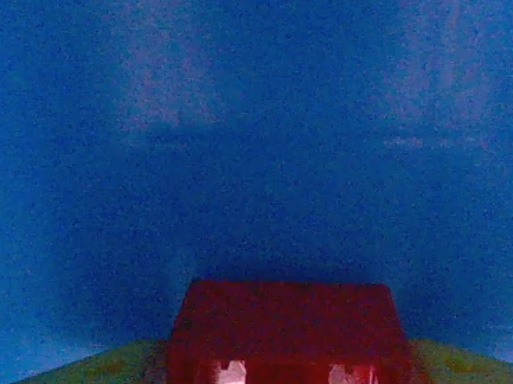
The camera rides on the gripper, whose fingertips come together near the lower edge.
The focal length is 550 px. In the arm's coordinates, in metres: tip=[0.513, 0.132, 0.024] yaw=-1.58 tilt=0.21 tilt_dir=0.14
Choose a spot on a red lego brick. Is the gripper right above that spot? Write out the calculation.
Red lego brick: at (289, 373)
Where the gripper would land: (282, 366)
Error right in the picture ≈ 0.002 m
Error up in the picture ≈ 0.007 m
Picture right, in the arm's axes = (cos(yaw), sin(yaw)) = (cos(-1.58), sin(-1.58)) = (-0.009, -1.000)
Picture up, in the arm's axes = (-sin(yaw), cos(yaw)) = (1.000, -0.009)
Move = error right · picture right + error up · picture up = 0.002 · (-0.009, -1.000) + 0.007 · (1.000, -0.009) = (0.007, -0.002) m
Goal = tip + move = (0.513, 0.132) + (0.007, -0.002) = (0.520, 0.130) m
Length of the move = √(0.007² + (-0.002)²) = 0.007 m
Lined up (within 0.02 m)? 0.007 < 0.02, so yes
